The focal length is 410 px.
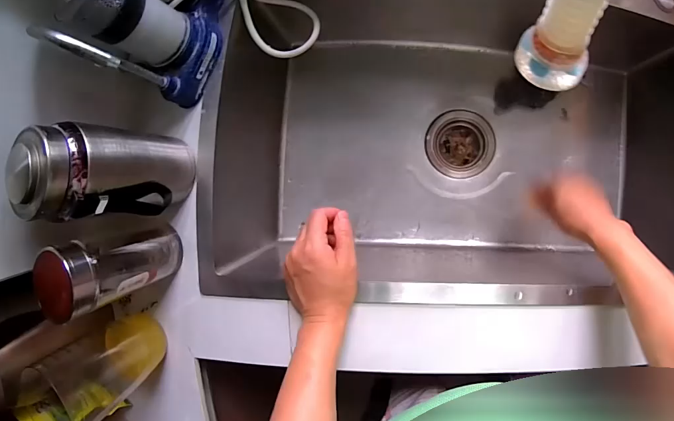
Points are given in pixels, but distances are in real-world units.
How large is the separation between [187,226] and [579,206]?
18.05 inches

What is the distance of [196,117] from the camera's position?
18.52 inches

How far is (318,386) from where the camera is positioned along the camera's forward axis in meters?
0.37

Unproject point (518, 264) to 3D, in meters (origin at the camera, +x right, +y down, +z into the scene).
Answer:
(0.260, 0.077, 0.543)

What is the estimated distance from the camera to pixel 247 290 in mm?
465

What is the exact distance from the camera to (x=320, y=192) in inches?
25.78

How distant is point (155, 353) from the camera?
0.44 meters

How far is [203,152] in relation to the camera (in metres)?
0.47

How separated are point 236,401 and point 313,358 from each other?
0.40 metres

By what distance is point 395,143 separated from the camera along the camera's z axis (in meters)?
0.64

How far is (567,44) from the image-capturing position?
0.19m

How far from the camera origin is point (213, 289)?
0.47 metres

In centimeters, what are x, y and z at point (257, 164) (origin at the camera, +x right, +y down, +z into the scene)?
(-13.0, -7.3, 64.6)

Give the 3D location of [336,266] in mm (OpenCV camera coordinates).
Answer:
(-1, 55, 402)

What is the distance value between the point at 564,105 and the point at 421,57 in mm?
251

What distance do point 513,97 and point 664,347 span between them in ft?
1.52
